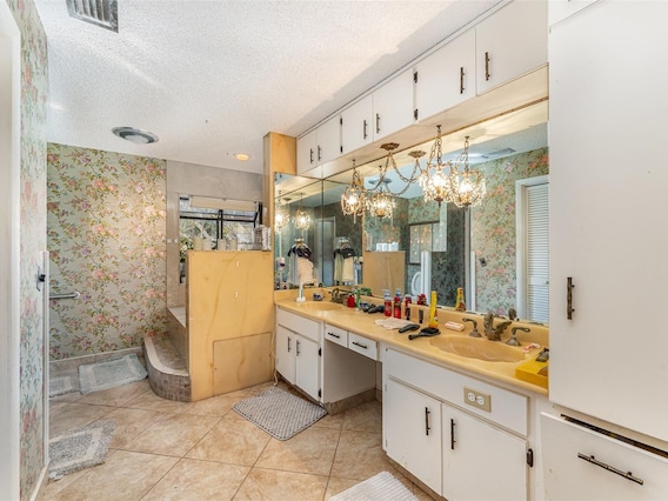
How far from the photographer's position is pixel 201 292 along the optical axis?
273 cm

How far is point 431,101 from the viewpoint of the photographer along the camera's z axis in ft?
5.93

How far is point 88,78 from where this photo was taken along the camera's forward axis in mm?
2122

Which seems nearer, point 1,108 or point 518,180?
point 1,108

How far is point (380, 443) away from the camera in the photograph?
6.78 feet

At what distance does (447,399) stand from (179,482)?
1594 millimetres

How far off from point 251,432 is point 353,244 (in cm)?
181

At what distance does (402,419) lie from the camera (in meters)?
1.69

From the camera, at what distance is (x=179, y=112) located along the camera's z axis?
2.64 meters

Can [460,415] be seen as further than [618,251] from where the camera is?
Yes

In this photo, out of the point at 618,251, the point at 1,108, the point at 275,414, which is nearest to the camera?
the point at 618,251

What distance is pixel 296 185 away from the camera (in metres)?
3.22

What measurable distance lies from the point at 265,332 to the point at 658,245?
9.38 ft

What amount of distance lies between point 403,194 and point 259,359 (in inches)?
82.9

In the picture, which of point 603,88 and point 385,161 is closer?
point 603,88

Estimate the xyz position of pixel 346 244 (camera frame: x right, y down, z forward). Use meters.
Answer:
(0.13, -0.07, 3.10)

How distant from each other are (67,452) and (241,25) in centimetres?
285

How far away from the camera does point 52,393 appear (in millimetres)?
2831

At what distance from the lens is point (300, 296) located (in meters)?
3.07

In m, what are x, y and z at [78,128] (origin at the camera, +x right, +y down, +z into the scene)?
(-2.50, -1.19, 2.98)

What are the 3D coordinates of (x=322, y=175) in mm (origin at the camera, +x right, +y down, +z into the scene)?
(-116, -794, 3220)

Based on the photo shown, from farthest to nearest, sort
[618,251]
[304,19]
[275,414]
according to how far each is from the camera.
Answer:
[275,414] > [304,19] > [618,251]

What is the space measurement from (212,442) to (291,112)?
2.63 m
